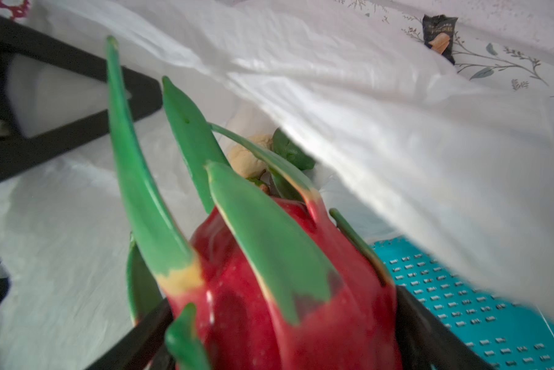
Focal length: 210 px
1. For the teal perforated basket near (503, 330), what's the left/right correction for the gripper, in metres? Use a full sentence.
To line the gripper up with the teal perforated basket near (503, 330), it needs to move 0.227 m to the right.
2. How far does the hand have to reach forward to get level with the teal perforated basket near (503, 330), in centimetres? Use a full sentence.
The teal perforated basket near (503, 330) lies ahead of the gripper tips, along the gripper axis, by 7.1 cm.
